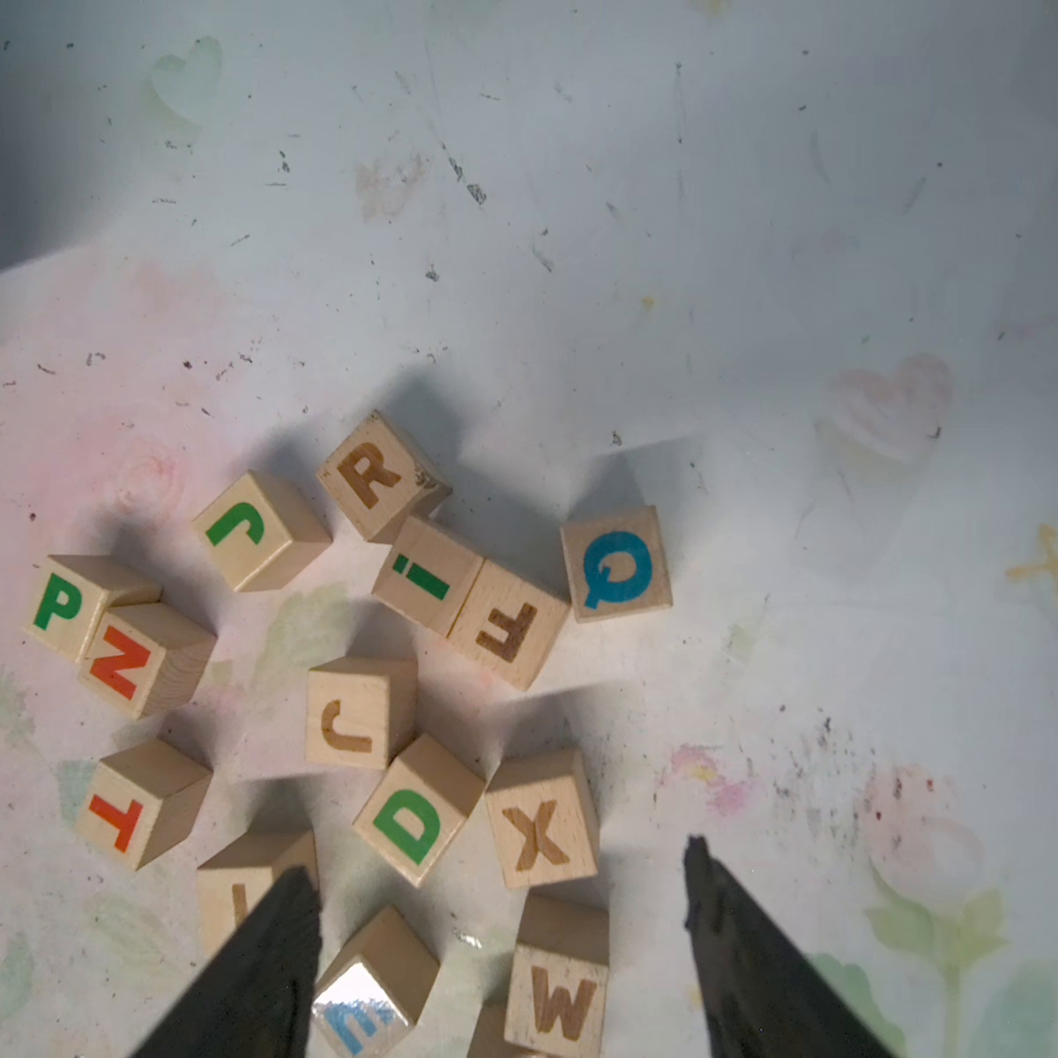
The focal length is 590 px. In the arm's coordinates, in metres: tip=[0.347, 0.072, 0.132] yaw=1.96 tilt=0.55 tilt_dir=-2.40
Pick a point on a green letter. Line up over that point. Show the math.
Green letter: pixel (405, 799)
Where the gripper would land: (554, 711)
Error right in the picture ≈ -0.046 m
Error up in the picture ≈ -0.022 m
Picture right, in the arm's axes = (cos(yaw), sin(yaw)) = (cos(1.96), sin(1.96)) = (-0.379, 0.925)
Picture up, in the arm's axes = (-sin(yaw), cos(yaw)) = (-0.925, -0.379)
Move = error right × picture right + error up × picture up = -0.046 × (-0.379, 0.925) + (-0.022) × (-0.925, -0.379) = (0.038, -0.034) m
New position = tip + move = (0.347, 0.072) + (0.038, -0.034) = (0.385, 0.038) m
Length of the move = √(0.038² + (-0.034)²) = 0.051 m
Already lined up (within 0.02 m)? 0.051 ≥ 0.02, so no
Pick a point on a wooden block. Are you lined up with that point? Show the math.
Wooden block: pixel (140, 806)
Where the gripper would land: (554, 711)
Error right in the picture ≈ -0.146 m
Error up in the picture ≈ -0.033 m
Picture right, in the arm's axes = (cos(yaw), sin(yaw)) = (cos(1.96), sin(1.96)) = (-0.379, 0.925)
Picture up, in the arm's axes = (-sin(yaw), cos(yaw)) = (-0.925, -0.379)
Move = error right × picture right + error up × picture up = -0.146 × (-0.379, 0.925) + (-0.033) × (-0.925, -0.379) = (0.086, -0.123) m
New position = tip + move = (0.347, 0.072) + (0.086, -0.123) = (0.433, -0.051) m
Length of the move = √(0.086² + (-0.123)²) = 0.150 m
Lined up (within 0.02 m)? 0.150 ≥ 0.02, so no
